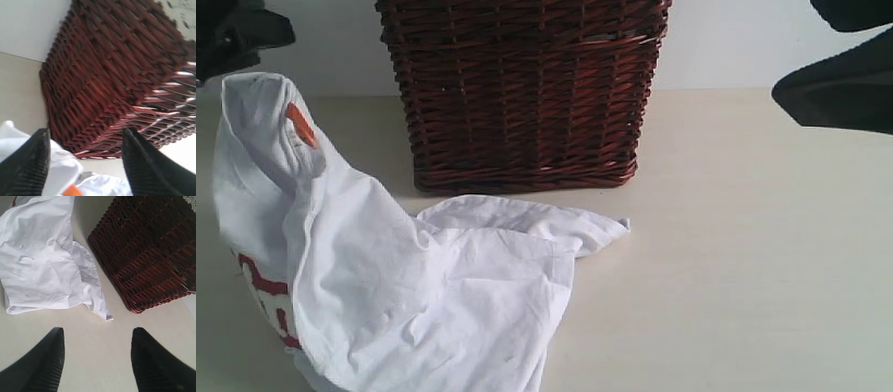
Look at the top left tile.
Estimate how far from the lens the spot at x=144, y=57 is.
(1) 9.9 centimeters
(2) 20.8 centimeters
2
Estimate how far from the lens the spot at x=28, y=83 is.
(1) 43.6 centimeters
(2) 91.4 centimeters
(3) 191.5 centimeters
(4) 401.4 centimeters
1
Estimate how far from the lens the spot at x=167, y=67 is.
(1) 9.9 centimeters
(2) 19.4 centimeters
2
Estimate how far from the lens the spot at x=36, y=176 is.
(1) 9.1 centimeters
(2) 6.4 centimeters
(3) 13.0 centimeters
1
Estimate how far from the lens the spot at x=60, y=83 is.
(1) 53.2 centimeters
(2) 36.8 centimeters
2
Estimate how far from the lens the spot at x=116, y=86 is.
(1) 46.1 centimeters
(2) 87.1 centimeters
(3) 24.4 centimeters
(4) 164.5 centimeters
3
